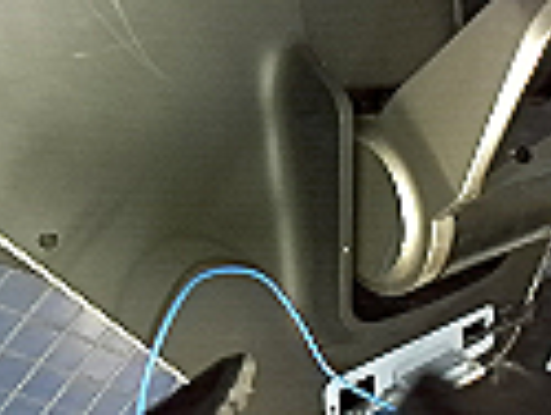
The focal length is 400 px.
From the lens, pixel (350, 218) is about 27 cm away.
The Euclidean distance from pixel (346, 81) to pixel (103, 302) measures 24 cm.
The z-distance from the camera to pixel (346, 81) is 33 cm.
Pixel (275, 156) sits 27 cm from the camera.
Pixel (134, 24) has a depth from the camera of 23 cm.
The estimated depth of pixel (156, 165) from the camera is 24 cm.
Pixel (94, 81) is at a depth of 22 cm.
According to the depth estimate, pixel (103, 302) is 24 cm from the camera.
